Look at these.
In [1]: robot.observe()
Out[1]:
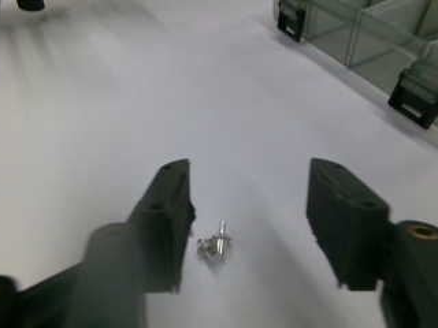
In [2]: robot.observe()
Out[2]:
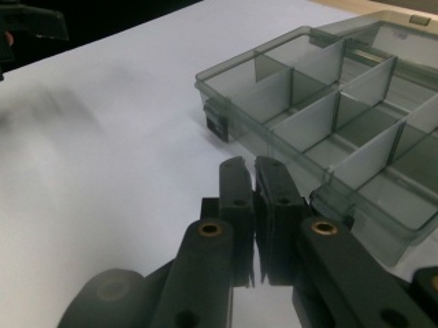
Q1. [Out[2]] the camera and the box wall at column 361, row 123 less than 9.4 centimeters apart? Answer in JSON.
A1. {"result": false}

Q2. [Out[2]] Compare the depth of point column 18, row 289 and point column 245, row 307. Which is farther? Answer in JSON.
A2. {"result": "point column 18, row 289"}

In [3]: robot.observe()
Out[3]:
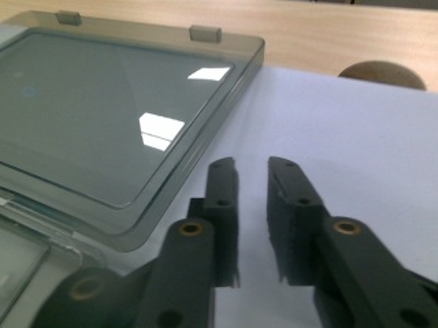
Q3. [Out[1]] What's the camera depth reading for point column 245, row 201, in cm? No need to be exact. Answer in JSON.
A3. {"result_cm": 15}

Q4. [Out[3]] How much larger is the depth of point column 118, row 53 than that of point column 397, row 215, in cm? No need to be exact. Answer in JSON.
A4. {"result_cm": 8}

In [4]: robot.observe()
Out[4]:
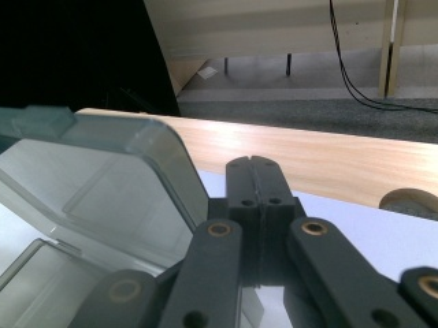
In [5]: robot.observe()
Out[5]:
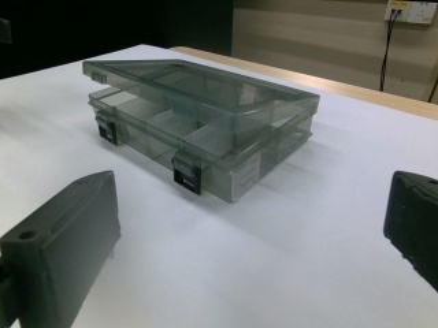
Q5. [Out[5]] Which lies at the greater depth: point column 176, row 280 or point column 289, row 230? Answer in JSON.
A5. {"result": "point column 289, row 230"}

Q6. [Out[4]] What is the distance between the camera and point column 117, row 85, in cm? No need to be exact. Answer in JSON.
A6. {"result_cm": 113}

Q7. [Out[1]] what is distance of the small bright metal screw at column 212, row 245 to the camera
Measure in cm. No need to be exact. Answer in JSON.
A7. {"result_cm": 14}

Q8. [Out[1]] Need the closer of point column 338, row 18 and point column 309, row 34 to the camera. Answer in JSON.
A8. {"result": "point column 338, row 18"}

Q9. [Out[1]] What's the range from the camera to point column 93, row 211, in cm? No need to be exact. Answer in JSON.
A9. {"result_cm": 16}

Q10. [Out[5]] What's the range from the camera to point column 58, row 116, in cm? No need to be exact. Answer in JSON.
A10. {"result_cm": 37}

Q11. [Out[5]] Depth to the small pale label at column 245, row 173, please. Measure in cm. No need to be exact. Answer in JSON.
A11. {"result_cm": 22}

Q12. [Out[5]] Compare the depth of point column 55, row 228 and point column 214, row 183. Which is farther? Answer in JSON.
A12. {"result": "point column 214, row 183"}

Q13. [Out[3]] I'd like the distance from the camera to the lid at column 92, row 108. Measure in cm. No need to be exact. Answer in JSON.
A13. {"result_cm": 17}

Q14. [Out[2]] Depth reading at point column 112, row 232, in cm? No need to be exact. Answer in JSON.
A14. {"result_cm": 21}

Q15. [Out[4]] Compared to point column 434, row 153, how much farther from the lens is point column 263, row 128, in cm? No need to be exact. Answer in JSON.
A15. {"result_cm": 10}

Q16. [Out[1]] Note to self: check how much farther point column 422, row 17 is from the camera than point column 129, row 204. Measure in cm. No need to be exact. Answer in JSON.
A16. {"result_cm": 5}

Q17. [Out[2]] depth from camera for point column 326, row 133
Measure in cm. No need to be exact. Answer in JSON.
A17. {"result_cm": 23}

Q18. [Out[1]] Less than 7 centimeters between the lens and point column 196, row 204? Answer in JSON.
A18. {"result": false}

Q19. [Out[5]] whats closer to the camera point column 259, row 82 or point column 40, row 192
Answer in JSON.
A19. {"result": "point column 40, row 192"}

